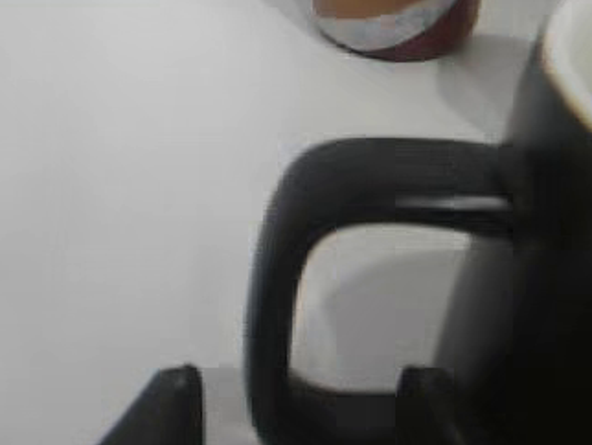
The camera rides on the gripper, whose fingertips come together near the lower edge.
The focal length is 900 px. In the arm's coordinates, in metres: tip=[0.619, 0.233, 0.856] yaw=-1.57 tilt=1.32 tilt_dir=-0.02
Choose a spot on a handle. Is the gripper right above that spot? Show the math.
Handle: at (357, 182)
Going straight down, the gripper lands at: (294, 428)
Gap right in the image ≈ 0.005 m
Gap up in the image ≈ 0.007 m
Image right, in the arm's axes = (cos(yaw), sin(yaw)) = (cos(-1.57), sin(-1.57)) = (0.001, -1.000)
Image up, in the arm's axes = (-sin(yaw), cos(yaw)) = (1.000, 0.001)
Move = gap right × image right + gap up × image up = 0.005 × (0.001, -1.000) + 0.007 × (1.000, 0.001) = (0.007, -0.005) m
New position = tip + move = (0.619, 0.233) + (0.007, -0.005) = (0.626, 0.228) m
Length of the move = √(0.007² + (-0.005)²) = 0.009 m
Lined up (within 0.02 m)? 0.009 < 0.02, so yes
